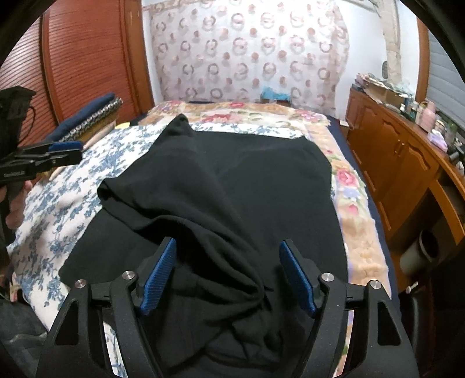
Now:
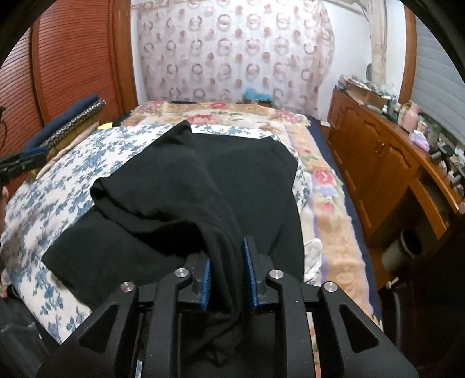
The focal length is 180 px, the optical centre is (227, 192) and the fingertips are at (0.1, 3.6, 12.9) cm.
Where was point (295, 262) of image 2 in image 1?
[336, 266]
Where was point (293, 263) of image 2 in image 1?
[334, 267]
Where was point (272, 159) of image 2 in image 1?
[309, 160]
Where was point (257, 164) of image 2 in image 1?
[294, 165]
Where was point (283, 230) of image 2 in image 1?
[321, 233]
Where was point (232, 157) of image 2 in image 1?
[268, 156]
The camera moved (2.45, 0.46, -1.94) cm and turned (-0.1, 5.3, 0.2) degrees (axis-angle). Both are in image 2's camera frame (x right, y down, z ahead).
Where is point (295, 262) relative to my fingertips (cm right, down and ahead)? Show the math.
Match in image 1: (336, 266)
Lens distortion: too large to triangulate
Depth by eye ≈ 15.2 cm
Right of the camera ≈ 6.5 cm
Down from the camera ≈ 6.6 cm
Offset = (right, down, depth) − fingertips = (6.5, 6.6, 15.2) − (0.1, 3.6, 12.9) = (6.4, 3.0, 2.3) cm
Would the fingertips close on that exact spot? no
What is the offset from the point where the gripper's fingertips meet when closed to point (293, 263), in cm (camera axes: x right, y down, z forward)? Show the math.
Match in image 1: (334, 267)
Lens distortion: too large to triangulate
Depth by eye ≈ 15.1 cm
Right of the camera ≈ 6.2 cm
Down from the camera ≈ 6.7 cm
Offset = (right, down, depth) − fingertips = (6.2, 6.7, 15.1) − (0.1, 3.6, 12.9) = (6.1, 3.1, 2.2) cm
Would the fingertips close on that exact spot? no
